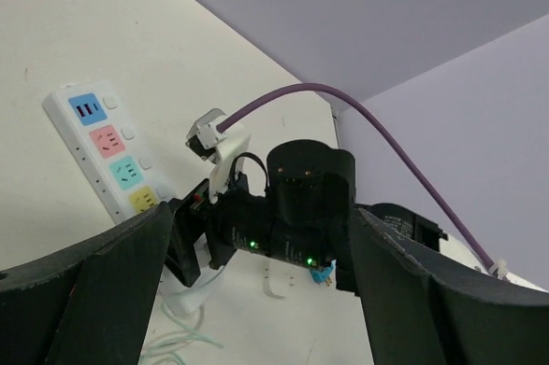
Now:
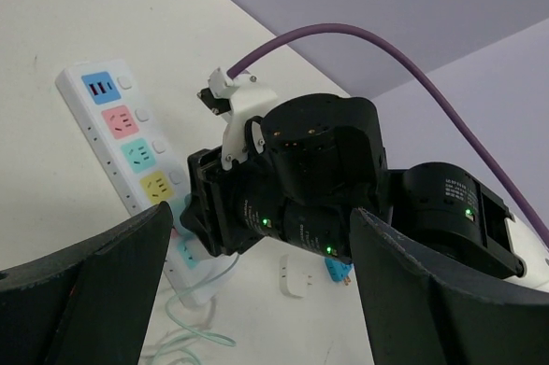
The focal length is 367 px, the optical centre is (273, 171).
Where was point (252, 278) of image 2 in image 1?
[237, 284]
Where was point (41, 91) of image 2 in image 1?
[30, 114]
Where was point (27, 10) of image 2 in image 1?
[14, 37]
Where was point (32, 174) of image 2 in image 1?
[24, 193]
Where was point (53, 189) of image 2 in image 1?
[45, 207]
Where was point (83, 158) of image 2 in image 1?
[72, 176]
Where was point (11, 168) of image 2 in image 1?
[5, 189]
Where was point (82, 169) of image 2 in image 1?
[72, 187]
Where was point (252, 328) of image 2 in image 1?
[238, 331]
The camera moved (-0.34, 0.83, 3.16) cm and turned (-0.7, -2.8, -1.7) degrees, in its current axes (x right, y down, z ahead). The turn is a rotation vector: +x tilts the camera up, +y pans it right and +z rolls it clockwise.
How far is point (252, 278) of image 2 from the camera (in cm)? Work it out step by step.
Same point in image 1: (237, 284)
Lens distortion: small
Corrected for the turn = (237, 284) rotated by (0.7, 2.8, 1.7) degrees = (252, 278)
Parallax in x = 252 - 252 = 0 px, too small to triangulate
Depth by eye ≈ 52.8 cm
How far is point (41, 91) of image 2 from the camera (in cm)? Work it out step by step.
Same point in image 1: (30, 114)
Lens distortion: small
Corrected for the turn = (30, 114) rotated by (0.7, 2.8, 1.7) degrees = (56, 104)
Parallax in x = 56 - 41 = 15 px
Pixels from centre = 56 - 273 = -217 px
Depth = (focal length · move right - pixels from centre · move ahead) / parallax = (367 · (-0.34) - (-217) · 3.16) / 15 = (-124.78 - (-685.72)) / 15 = 560.94 / 15 = 37.4 cm
